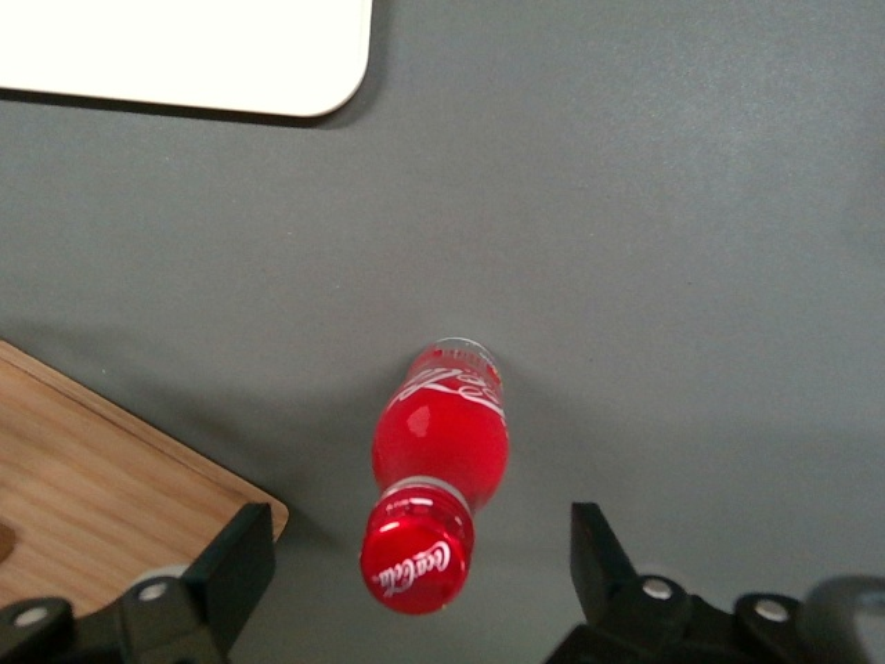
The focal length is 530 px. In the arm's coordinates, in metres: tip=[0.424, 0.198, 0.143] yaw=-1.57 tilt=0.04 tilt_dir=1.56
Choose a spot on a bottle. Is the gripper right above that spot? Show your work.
Bottle: pixel (440, 435)
Going straight down, the gripper lands at: (415, 515)
Offset right in the image ≈ 0.006 m
Offset up in the image ≈ 0.015 m
Image right, in the arm's axes = (cos(yaw), sin(yaw)) = (cos(-1.57), sin(-1.57)) = (0.001, -1.000)
Image up, in the arm's axes = (-sin(yaw), cos(yaw)) = (1.000, 0.001)
Move = offset right · image right + offset up · image up = 0.006 · (0.001, -1.000) + 0.015 · (1.000, 0.001) = (0.015, -0.006) m
New position = tip + move = (0.424, 0.198) + (0.015, -0.006) = (0.439, 0.192) m
Distance to move = √(0.015² + (-0.006)²) = 0.016 m
Lined up (within 0.02 m)? 0.016 < 0.02, so yes
